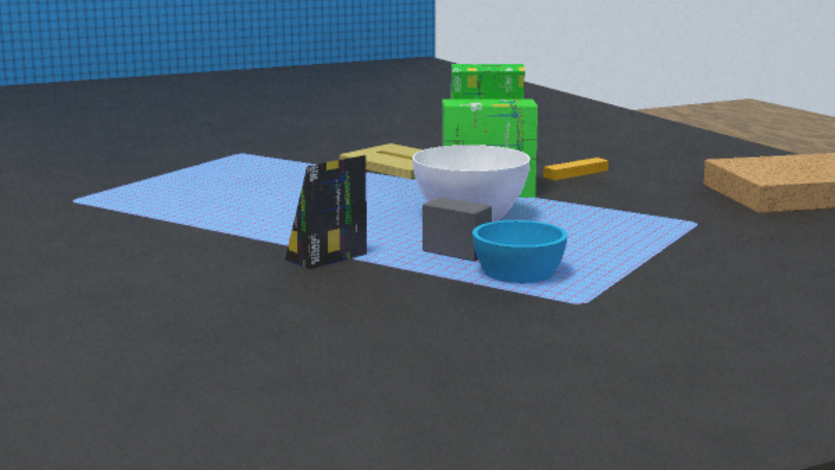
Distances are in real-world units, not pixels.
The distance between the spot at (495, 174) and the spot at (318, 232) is 0.195 m.
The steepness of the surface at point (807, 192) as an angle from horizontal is 90 degrees.
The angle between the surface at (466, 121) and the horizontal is 90 degrees.
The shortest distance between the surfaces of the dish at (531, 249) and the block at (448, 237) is 0.006 m.
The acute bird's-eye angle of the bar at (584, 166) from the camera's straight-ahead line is 55 degrees.
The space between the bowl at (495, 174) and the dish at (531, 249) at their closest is 0.079 m.
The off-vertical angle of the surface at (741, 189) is 0 degrees.
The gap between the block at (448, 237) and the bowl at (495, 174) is 0.038 m.
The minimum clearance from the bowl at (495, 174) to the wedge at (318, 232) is 0.098 m.
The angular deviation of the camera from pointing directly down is 73 degrees.
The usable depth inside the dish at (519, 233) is 0.032 m.
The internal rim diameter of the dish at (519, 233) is 0.073 m.
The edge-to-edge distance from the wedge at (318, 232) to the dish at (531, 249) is 0.103 m.
